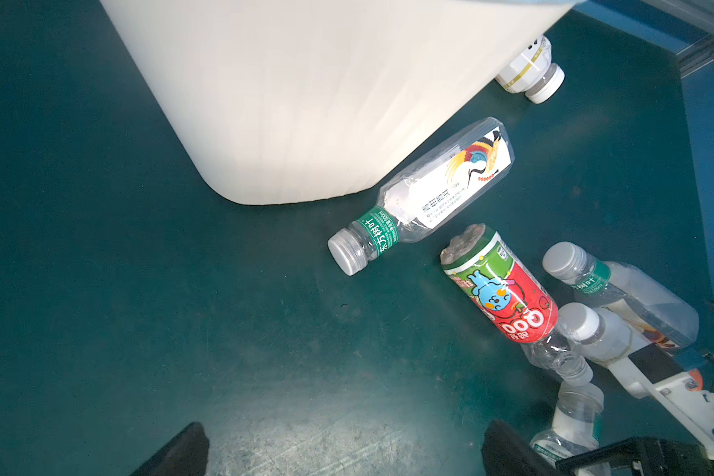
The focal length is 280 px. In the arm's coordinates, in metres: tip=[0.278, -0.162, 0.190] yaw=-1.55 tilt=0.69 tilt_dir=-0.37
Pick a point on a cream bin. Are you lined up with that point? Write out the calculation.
Cream bin: pixel (296, 86)
Where the gripper would land, going straight down: (289, 349)
Offset right in the image ≈ -0.018 m (as if seen from straight overhead; perspective puts the point's pixel right of the landing spot)
Offset up in the image ≈ 0.122 m
Image right, in the arm's axes = (cos(yaw), sin(yaw)) = (cos(-1.55), sin(-1.55)) = (0.021, -1.000)
Image up, in the arm's axes = (-sin(yaw), cos(yaw)) = (1.000, 0.021)
Move = offset right × image right + offset up × image up = -0.018 × (0.021, -1.000) + 0.122 × (1.000, 0.021) = (0.122, 0.021) m
Goal = tip + move = (0.278, -0.162) + (0.122, 0.021) = (0.400, -0.141) m
Distance to move = √(0.122² + 0.021²) = 0.124 m
Lined up (within 0.02 m)? 0.124 ≥ 0.02, so no
